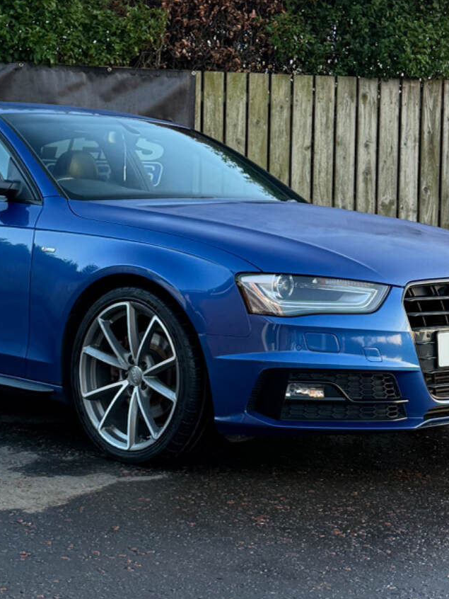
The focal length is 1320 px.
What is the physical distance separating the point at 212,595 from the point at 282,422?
1.33 metres

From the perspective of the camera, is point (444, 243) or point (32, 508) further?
point (444, 243)

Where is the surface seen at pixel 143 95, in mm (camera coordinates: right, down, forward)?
(-634, -1587, 10271)

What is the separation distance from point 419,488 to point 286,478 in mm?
541

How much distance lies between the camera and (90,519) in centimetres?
473

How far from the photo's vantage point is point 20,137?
20.9ft

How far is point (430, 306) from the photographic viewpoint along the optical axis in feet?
17.7

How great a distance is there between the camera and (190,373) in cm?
531

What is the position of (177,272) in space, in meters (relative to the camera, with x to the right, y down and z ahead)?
(-0.19, -0.11, 5.38)

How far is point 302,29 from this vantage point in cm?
1173

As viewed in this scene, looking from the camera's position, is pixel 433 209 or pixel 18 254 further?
pixel 433 209

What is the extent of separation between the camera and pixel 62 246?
5820 mm

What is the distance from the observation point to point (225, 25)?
39.6 feet

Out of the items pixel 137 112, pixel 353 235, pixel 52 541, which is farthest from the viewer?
pixel 137 112

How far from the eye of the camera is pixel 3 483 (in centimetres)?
525

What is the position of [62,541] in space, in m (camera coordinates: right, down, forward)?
(-0.54, 0.81, 4.44)

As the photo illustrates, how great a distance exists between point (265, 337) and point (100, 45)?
652 centimetres

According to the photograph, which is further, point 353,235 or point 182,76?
point 182,76

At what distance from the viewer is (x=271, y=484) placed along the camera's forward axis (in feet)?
17.6

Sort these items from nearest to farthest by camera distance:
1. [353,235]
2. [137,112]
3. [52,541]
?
1. [52,541]
2. [353,235]
3. [137,112]

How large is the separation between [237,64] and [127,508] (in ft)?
25.5

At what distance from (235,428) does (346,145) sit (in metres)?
5.69

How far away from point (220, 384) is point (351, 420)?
0.53m
